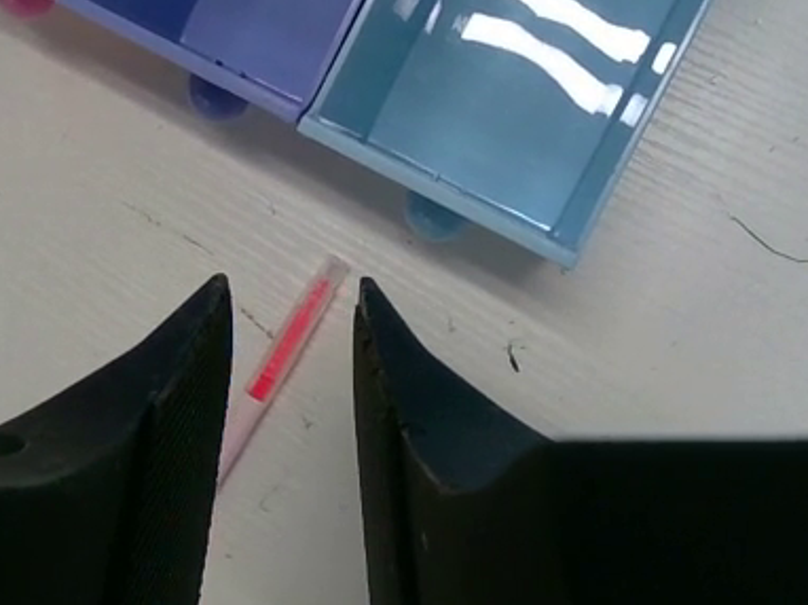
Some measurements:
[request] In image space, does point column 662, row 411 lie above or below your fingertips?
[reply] below
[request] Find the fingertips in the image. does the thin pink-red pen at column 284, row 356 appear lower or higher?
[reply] lower
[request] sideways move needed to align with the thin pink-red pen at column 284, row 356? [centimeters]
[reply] left 0.8 cm
